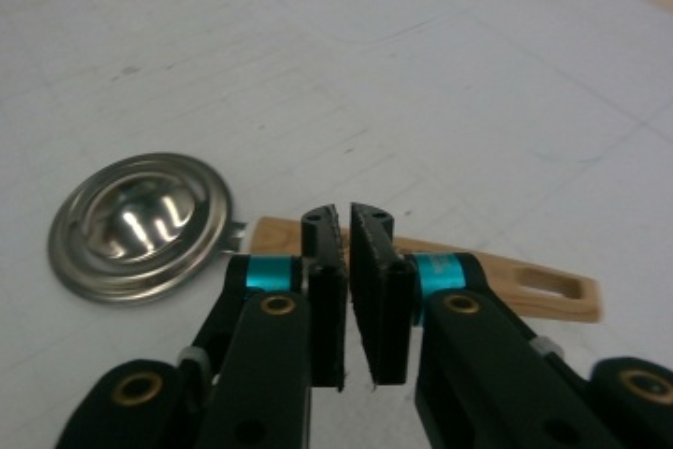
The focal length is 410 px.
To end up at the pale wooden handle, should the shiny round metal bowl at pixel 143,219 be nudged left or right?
right

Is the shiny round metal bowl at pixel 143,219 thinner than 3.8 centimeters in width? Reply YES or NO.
NO

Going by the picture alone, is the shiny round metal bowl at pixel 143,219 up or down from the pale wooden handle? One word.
up

